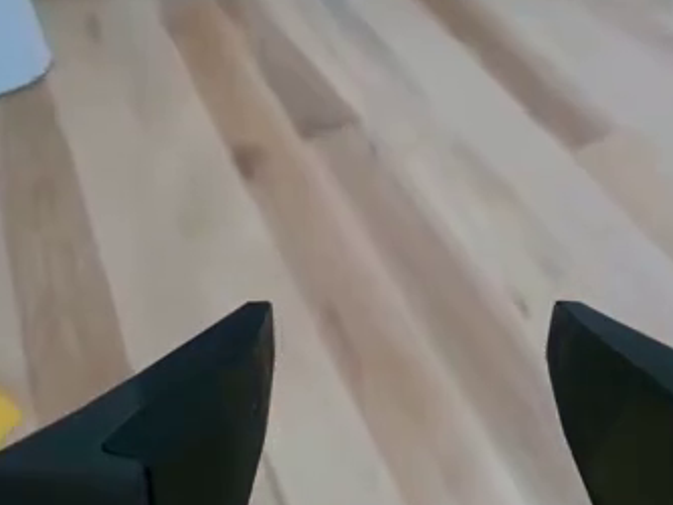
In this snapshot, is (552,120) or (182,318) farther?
(552,120)

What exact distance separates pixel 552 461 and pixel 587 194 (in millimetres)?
152

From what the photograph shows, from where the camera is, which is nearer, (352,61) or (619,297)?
(619,297)

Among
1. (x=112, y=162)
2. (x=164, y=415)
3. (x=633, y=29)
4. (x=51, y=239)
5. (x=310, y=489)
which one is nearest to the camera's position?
(x=164, y=415)

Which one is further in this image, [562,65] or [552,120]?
[562,65]

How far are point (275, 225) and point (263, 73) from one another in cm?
13.4

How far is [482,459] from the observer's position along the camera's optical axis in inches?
10.98

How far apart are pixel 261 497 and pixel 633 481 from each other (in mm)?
221

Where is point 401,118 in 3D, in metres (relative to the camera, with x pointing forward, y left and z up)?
(0.406, -0.041, 0.084)

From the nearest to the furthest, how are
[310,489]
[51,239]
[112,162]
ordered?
[310,489] < [51,239] < [112,162]

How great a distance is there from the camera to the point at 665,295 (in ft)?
1.036

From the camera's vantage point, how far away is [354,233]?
356 millimetres

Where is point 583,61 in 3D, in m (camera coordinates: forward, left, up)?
(0.422, -0.163, 0.126)

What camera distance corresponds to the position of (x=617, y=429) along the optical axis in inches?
3.31

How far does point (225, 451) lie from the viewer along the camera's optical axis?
0.269 ft

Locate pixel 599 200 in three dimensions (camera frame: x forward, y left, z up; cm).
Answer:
(35.4, -14.4, 2.8)

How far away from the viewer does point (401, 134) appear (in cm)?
39.7

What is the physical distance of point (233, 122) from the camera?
16.38 inches

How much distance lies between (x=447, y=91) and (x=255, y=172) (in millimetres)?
134

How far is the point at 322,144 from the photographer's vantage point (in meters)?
0.398

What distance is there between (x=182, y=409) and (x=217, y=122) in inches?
14.41

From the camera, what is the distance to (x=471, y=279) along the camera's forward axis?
1.088 ft

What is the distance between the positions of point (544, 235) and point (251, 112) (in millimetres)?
199
